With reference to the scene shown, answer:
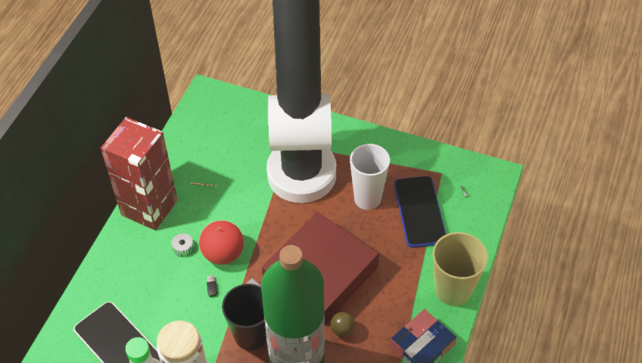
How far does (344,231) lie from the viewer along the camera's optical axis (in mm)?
1644

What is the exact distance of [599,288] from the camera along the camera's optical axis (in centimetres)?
269.4

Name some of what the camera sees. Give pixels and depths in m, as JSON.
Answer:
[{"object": "box", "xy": [140, 172], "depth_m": 1.567}, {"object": "jar", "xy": [180, 344], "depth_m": 1.410}]

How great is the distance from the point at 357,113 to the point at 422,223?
1407mm

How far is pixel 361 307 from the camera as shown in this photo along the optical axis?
1609mm

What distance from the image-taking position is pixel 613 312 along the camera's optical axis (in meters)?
2.65

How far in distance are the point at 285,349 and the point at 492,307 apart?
133.4cm

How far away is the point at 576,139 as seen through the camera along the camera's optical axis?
3007 mm

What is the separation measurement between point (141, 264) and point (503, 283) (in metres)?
1.33

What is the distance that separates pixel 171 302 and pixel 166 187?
199 mm

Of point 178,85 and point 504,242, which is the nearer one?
point 504,242

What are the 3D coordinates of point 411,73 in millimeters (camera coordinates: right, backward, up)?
(293, -3173, 350)

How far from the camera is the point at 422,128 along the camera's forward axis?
9.959 feet

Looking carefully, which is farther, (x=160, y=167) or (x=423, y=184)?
(x=423, y=184)

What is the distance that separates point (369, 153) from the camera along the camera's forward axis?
66.15 inches

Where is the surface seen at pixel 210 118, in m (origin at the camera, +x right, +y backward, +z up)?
(-0.209, -1.854, 0.120)

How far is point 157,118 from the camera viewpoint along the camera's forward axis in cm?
201.3

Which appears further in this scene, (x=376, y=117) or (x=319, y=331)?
(x=376, y=117)
